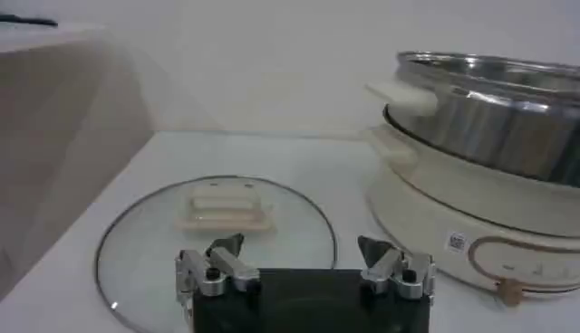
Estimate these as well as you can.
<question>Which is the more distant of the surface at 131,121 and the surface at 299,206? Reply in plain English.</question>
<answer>When the surface at 131,121 and the surface at 299,206 are compared by camera distance, the farther is the surface at 131,121.</answer>
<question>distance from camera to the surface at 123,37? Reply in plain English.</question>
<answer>The distance from the camera to the surface at 123,37 is 57.7 cm.</answer>
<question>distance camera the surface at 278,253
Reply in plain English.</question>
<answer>The surface at 278,253 has a depth from the camera of 36.6 cm.</answer>
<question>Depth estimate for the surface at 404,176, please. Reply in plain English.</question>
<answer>The camera sees the surface at 404,176 at a depth of 36.1 cm.</answer>
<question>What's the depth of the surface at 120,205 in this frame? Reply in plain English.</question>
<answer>The distance between the lens and the surface at 120,205 is 42.7 cm.</answer>
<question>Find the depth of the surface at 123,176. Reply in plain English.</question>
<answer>In this image, the depth of the surface at 123,176 is roughly 49.8 cm.</answer>
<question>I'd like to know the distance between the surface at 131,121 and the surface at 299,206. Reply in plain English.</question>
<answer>Going straight from the surface at 131,121 to the surface at 299,206 covers 44.8 cm.</answer>
